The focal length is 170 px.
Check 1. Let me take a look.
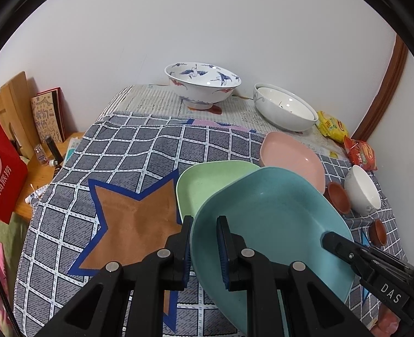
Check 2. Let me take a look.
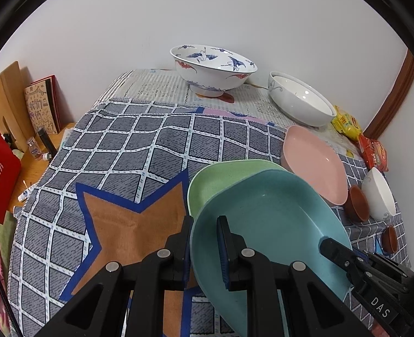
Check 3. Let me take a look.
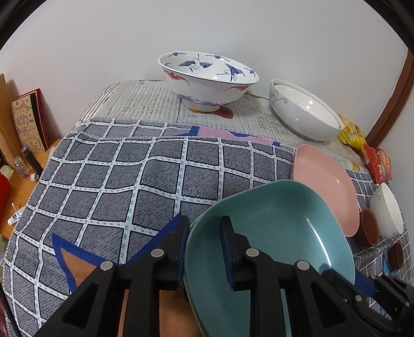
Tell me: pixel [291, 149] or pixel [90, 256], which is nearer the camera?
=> pixel [90, 256]
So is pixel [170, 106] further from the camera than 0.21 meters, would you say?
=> yes
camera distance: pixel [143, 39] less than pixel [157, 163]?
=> no
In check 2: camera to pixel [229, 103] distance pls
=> 0.326 meters
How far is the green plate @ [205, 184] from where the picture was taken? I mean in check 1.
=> 0.228 meters
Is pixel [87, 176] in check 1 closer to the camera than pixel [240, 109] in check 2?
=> yes
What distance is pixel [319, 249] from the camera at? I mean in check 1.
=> 0.127 meters
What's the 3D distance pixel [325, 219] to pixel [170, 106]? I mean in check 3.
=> 0.290 meters
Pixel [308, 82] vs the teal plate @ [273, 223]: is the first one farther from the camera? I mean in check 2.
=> yes
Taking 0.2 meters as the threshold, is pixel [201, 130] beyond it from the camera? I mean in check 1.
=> yes
